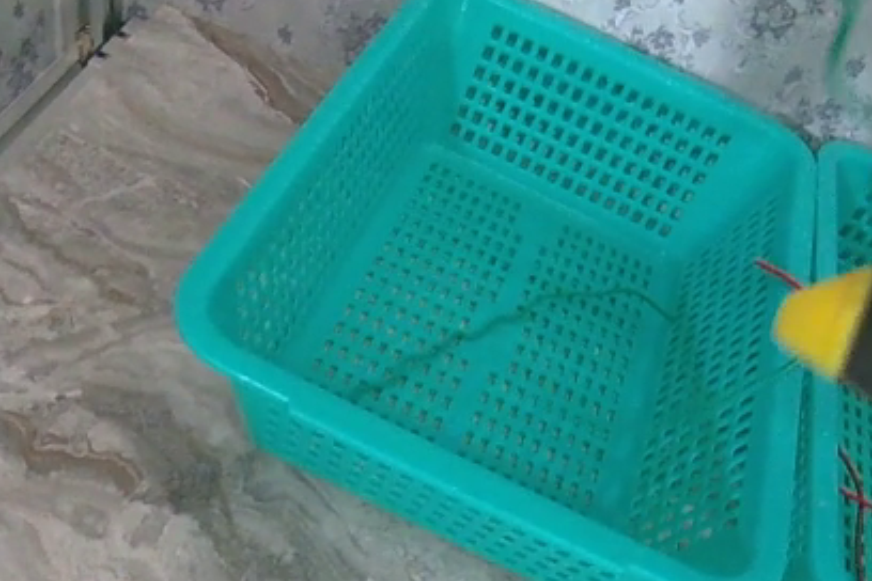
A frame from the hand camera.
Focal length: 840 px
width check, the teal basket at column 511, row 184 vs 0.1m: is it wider Yes.
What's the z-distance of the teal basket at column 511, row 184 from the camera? Roughly 57.7cm.
